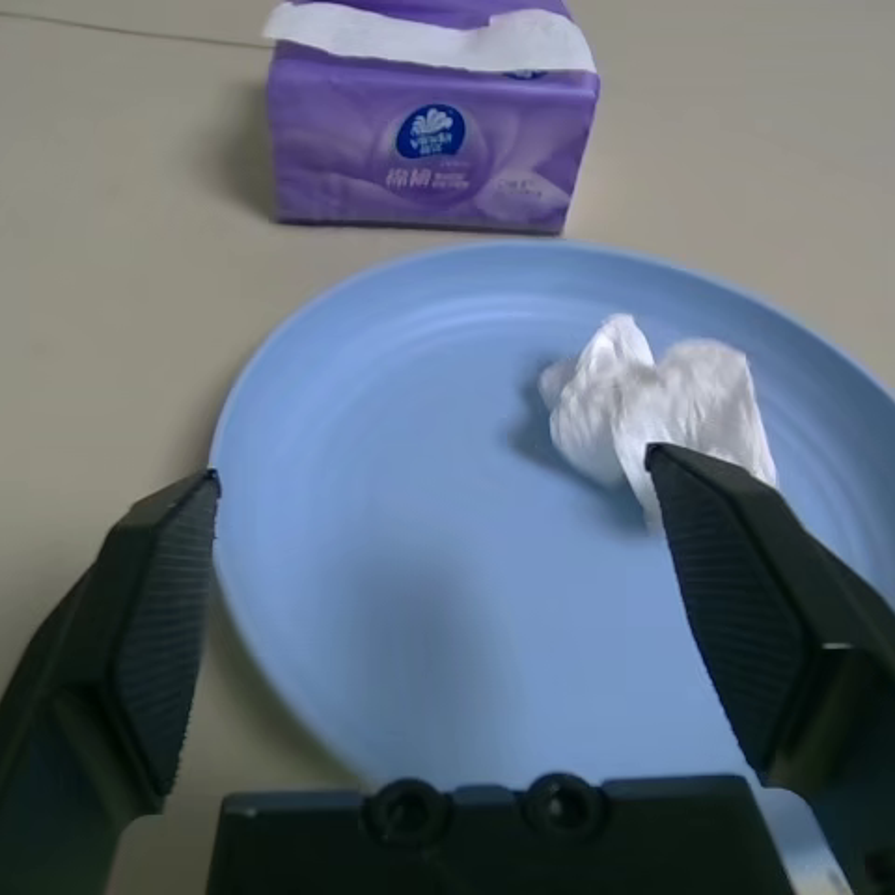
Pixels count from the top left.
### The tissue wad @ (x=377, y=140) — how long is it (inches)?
4.7

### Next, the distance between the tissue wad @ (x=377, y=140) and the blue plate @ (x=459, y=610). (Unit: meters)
0.179

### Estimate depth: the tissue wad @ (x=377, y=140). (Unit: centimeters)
27.6

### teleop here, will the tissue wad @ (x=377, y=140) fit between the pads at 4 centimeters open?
No.

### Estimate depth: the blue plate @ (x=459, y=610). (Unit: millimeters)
195

